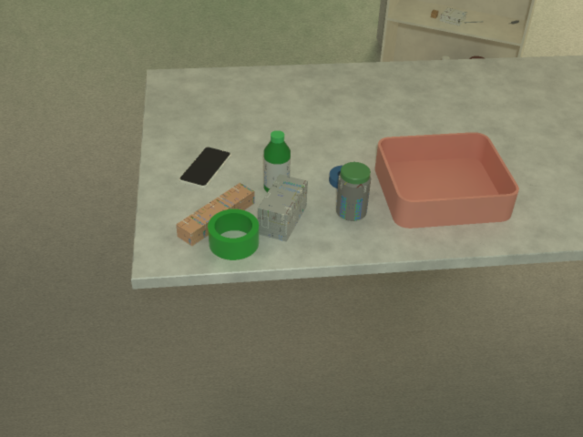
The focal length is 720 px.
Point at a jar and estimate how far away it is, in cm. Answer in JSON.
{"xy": [353, 191], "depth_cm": 147.0}
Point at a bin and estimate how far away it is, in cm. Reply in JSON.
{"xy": [444, 177], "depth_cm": 164.9}
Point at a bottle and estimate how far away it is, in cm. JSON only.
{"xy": [275, 159], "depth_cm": 152.7}
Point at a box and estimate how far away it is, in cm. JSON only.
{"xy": [201, 217], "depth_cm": 147.3}
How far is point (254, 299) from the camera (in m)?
2.45
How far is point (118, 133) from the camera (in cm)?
319.2
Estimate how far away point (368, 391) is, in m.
2.18
